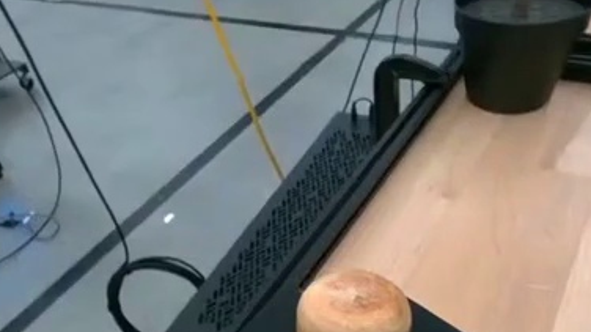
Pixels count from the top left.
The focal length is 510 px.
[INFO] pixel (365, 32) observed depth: 278.2 centimetres
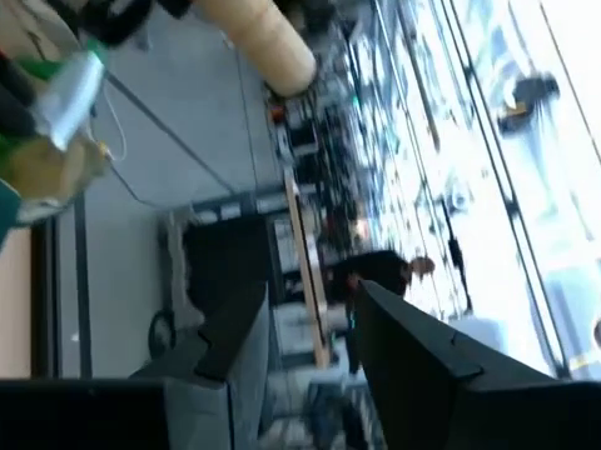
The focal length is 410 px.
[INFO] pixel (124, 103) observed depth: 233.2 centimetres
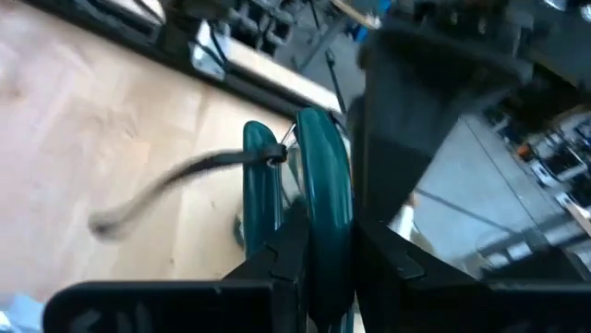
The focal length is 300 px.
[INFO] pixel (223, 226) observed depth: 35.0 centimetres
